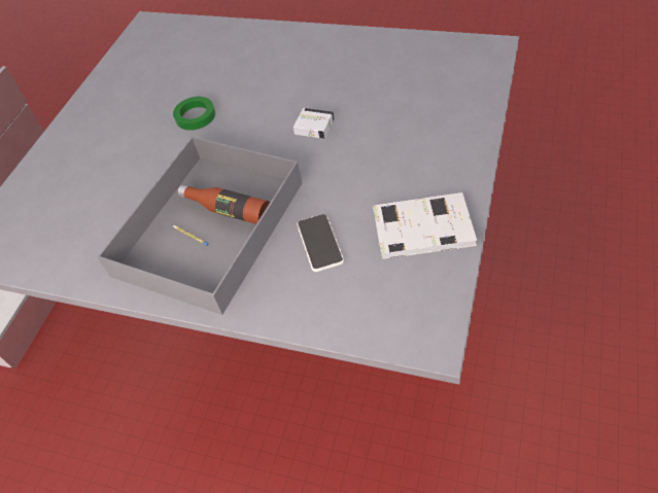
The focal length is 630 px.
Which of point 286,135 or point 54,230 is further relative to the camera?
point 286,135

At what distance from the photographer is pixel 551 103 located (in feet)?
8.866

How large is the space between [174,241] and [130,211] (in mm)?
169

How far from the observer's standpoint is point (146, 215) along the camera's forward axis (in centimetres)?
150.3

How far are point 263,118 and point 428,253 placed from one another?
63.7cm

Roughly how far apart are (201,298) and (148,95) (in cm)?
79.9

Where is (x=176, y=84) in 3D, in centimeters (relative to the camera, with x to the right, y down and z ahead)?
(-44.9, -47.6, 185.7)

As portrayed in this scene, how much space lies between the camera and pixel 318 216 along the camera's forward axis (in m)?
1.472

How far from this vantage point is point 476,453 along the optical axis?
184.4 centimetres

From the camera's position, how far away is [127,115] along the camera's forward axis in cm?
179.5

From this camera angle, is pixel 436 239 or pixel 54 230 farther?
pixel 54 230

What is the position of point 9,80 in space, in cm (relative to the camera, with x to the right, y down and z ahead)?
(-102.1, -53.1, 202.0)

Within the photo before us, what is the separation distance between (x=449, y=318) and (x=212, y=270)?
0.531m

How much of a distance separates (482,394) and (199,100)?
1216 mm

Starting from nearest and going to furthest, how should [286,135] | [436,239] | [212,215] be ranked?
[436,239], [212,215], [286,135]

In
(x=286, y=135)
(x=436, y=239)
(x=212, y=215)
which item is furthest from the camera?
(x=286, y=135)

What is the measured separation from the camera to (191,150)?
1601 mm

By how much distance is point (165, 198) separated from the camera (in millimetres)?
1553

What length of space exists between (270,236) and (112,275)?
1.197ft

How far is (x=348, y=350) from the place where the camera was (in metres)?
1.260

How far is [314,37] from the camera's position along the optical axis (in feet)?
6.311

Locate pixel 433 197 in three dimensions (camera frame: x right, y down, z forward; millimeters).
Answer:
(239, -114, 1452)
